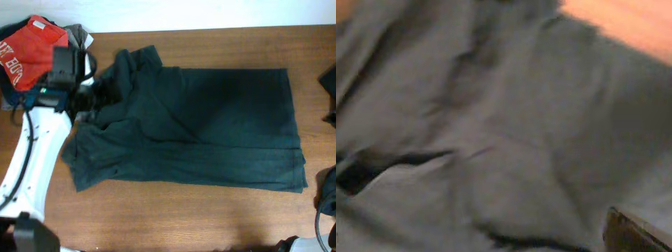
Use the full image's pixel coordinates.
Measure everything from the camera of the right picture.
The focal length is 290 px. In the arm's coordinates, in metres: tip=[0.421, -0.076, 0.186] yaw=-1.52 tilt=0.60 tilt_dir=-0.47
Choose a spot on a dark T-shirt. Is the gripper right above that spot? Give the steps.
Dark T-shirt: pixel (481, 140)
Going straight down, the gripper lands at: (407, 168)
Gap right in the picture ≈ 0.075 m
Gap up in the picture ≈ 0.026 m
Picture right, in the arm's axes = (cos(yaw), sin(yaw)) = (cos(-1.52), sin(-1.52)) = (0.051, -0.999)
Picture up, in the arm's axes = (-sin(yaw), cos(yaw)) = (0.999, 0.051)
Move = gap right × picture right + gap up × picture up = 0.075 × (0.051, -0.999) + 0.026 × (0.999, 0.051) = (0.030, -0.074) m
Target = tip + move = (0.421, -0.076) + (0.030, -0.074) = (0.451, -0.150) m
Distance to move = √(0.030² + (-0.074)²) = 0.080 m
Lined up (within 0.02 m)? 0.080 ≥ 0.02, so no
